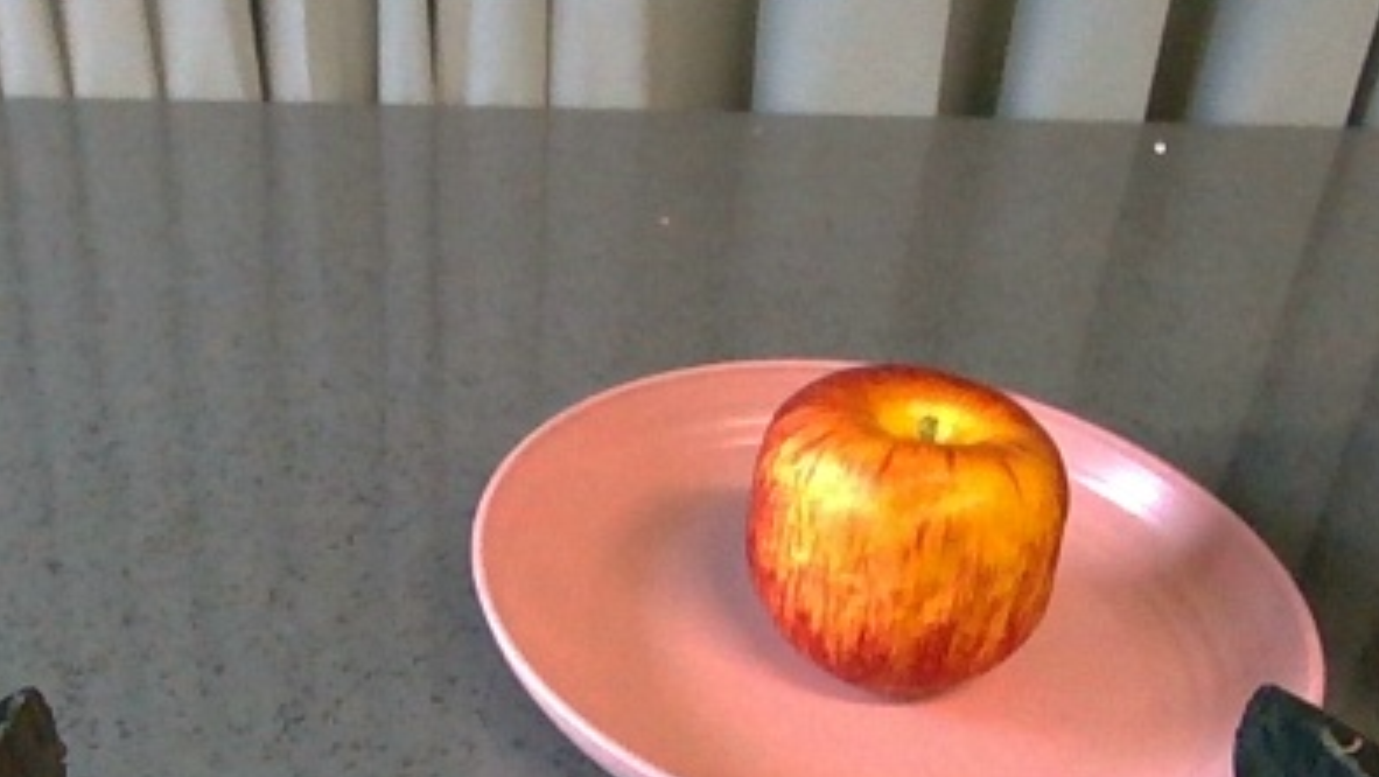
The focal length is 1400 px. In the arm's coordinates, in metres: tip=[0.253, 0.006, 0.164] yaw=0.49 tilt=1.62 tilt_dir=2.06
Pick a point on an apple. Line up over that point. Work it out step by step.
Apple: pixel (911, 526)
Where the gripper would land: below the picture
Gap right in the picture ≈ 0.080 m
Gap up in the picture ≈ 0.166 m
Picture right, in the arm's axes = (cos(yaw), sin(yaw)) = (cos(0.49), sin(0.49)) = (0.882, 0.471)
Picture up, in the arm's axes = (-sin(yaw), cos(yaw)) = (-0.471, 0.882)
Move = gap right * picture right + gap up * picture up = 0.080 * (0.882, 0.471) + 0.166 * (-0.471, 0.882) = (-0.008, 0.184) m
Target = tip + move = (0.253, 0.006) + (-0.008, 0.184) = (0.245, 0.190) m
Distance to move = sqrt((-0.008)^2 + 0.184^2) = 0.184 m
Lined up to begin with (within 0.02 m)? 0.184 >= 0.02, so no
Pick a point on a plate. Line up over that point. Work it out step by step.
Plate: pixel (607, 572)
Where the gripper would land: below the picture
Gap right in the picture ≈ 0.024 m
Gap up in the picture ≈ 0.221 m
Picture right, in the arm's axes = (cos(yaw), sin(yaw)) = (cos(0.49), sin(0.49)) = (0.882, 0.471)
Picture up, in the arm's axes = (-sin(yaw), cos(yaw)) = (-0.471, 0.882)
Move = gap right * picture right + gap up * picture up = 0.024 * (0.882, 0.471) + 0.221 * (-0.471, 0.882) = (-0.083, 0.206) m
Target = tip + move = (0.253, 0.006) + (-0.083, 0.206) = (0.170, 0.212) m
Distance to move = sqrt((-0.083)^2 + 0.206^2) = 0.222 m
Lined up to begin with (within 0.02 m)? 0.222 >= 0.02, so no
